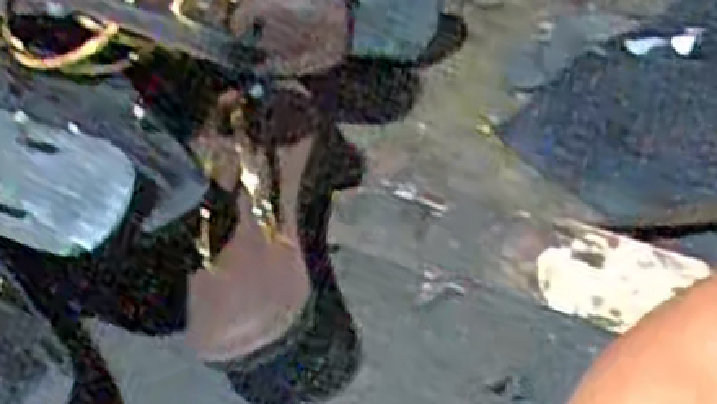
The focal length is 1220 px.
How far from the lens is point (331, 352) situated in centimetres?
68.5

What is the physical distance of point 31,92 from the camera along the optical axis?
2.392 ft

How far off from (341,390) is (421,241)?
4.09 inches

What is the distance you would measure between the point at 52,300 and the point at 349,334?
0.543 ft

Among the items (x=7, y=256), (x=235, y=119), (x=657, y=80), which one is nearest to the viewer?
(x=7, y=256)

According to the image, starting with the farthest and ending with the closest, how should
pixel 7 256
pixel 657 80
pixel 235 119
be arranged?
pixel 657 80, pixel 235 119, pixel 7 256

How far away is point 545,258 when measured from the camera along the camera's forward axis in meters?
0.708

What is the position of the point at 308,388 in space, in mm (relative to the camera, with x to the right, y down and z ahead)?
(-28, 103, 676)

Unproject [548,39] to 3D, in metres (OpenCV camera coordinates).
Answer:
(0.138, -0.118, 0.888)

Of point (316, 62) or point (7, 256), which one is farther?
point (316, 62)

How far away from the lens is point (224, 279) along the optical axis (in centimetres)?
69.2

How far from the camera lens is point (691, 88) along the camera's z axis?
32.53 inches

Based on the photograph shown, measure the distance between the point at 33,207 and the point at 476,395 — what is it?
265 mm

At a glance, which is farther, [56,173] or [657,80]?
[657,80]

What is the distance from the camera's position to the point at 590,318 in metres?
0.695

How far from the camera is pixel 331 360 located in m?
0.684

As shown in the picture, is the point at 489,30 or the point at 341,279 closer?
the point at 341,279

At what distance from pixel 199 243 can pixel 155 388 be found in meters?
0.086

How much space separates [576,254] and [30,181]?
315 mm

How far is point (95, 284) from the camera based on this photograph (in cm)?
68.2

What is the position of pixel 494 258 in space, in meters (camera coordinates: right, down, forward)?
(0.079, 0.033, 0.714)

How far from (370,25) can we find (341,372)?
29.4 cm

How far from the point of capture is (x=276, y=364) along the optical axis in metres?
0.680
